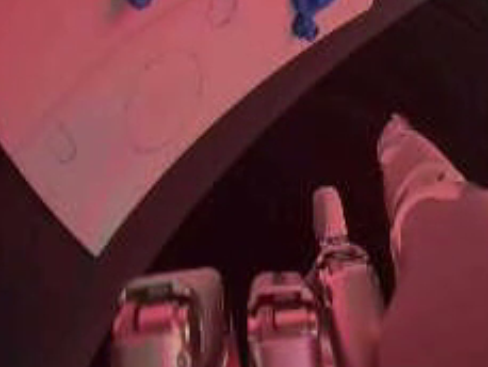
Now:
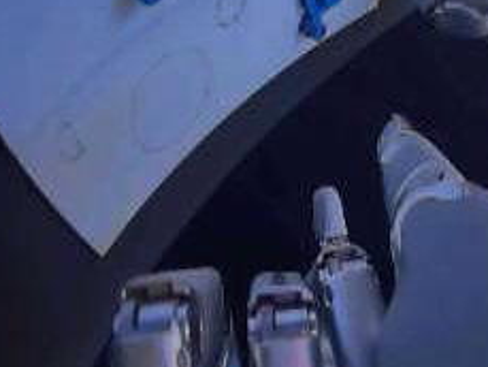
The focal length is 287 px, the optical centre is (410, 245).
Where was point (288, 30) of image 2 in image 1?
[281, 31]
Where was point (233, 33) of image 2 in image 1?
[225, 34]
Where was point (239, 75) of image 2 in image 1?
[232, 76]
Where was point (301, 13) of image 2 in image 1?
[293, 14]
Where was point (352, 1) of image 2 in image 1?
[345, 1]
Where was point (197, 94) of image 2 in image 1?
[189, 96]
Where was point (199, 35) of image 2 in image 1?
[191, 37]
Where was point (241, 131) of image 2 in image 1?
[236, 131]
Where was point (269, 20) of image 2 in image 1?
[261, 21]
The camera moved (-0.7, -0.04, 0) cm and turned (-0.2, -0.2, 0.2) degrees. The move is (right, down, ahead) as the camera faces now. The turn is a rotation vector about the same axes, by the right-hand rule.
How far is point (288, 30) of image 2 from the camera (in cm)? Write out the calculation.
In image 1: (281, 31)
Lens distortion: too large to triangulate
Depth by eye ≈ 22.9 cm
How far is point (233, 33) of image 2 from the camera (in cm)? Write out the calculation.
In image 1: (225, 34)
Lens distortion: too large to triangulate
Depth by eye ≈ 16.6 cm
